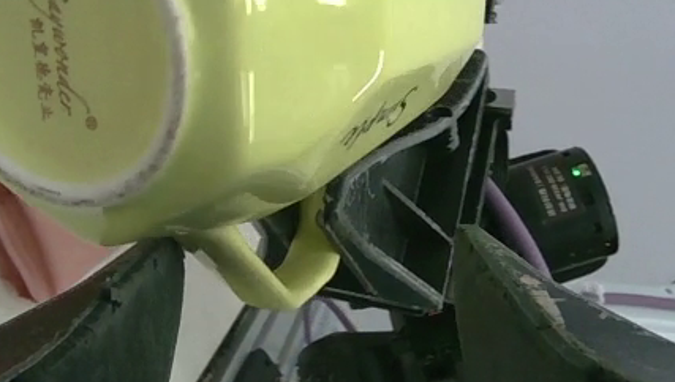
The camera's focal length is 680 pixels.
| foreground pick, the spot at 30,297 vs the spot at 7,0 | The spot at 7,0. |
| distance camera to the spot at 457,217 | 24.3 centimetres. |
| depth reading for the spot at 37,43 | 10.0 centimetres. |
| estimated depth of the spot at 195,321 | 55.4 centimetres. |
| measured distance the spot at 475,220 to the spot at 457,217 | 1.5 centimetres. |
| viewer distance to the spot at 475,220 | 25.5 centimetres. |
| the spot at 258,179 distance from viewpoint | 10.6 centimetres. |
